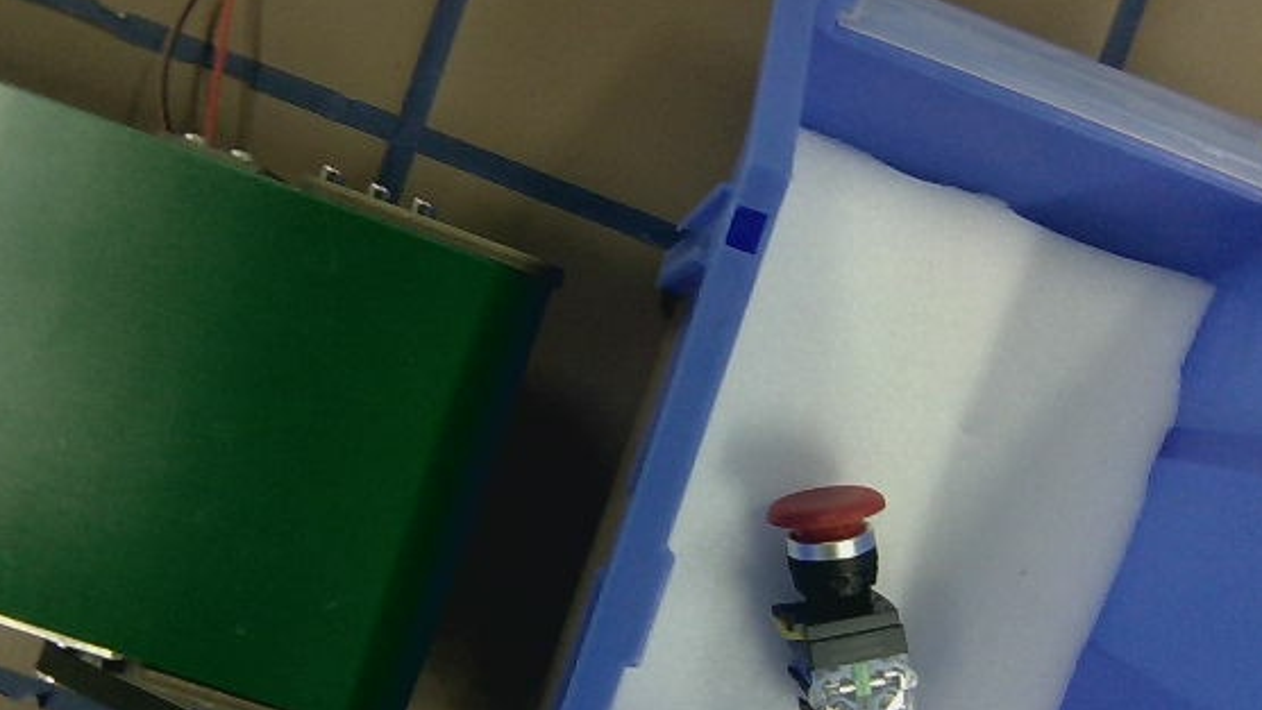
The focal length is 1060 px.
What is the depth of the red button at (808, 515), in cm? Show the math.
True size: about 3.6 cm
Edges: (768, 519), (881, 509)
Size in pixels = sqrt((881 - 768)^2 + (519 - 509)^2) = 113 px
Depth = focal length * true size / size in pixels = 1060 * 3.6 / 113 = 33.8 cm
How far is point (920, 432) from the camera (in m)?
0.373
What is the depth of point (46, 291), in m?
0.310
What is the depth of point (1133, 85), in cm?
34.4
